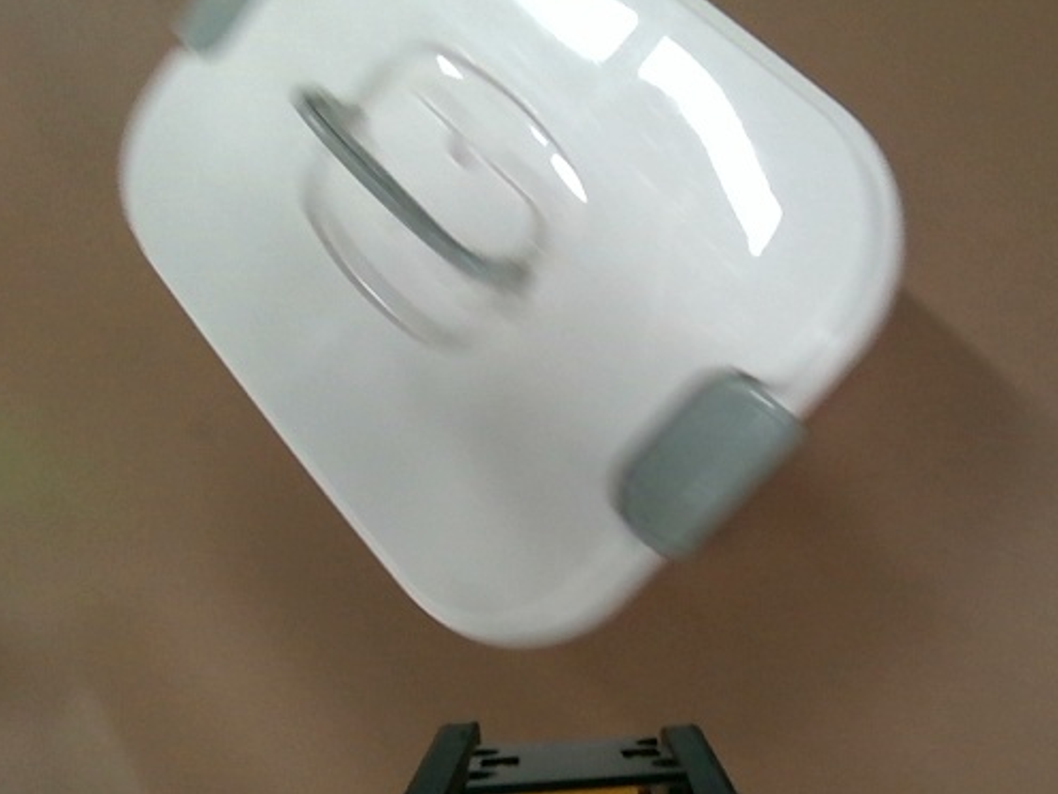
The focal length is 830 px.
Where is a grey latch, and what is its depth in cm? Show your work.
Location: (730, 434)
Opposite edges: (634, 533), (768, 395)
Apparent size = √((768 − 634)² + (533 − 395)²) = 192 px
True size ≈ 6.5 cm
Depth = focal length × true size / apparent size = 830 × 6.5 / 192 = 28.1 cm
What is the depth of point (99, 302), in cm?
61.5
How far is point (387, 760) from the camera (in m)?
0.49
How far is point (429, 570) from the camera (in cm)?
32.2
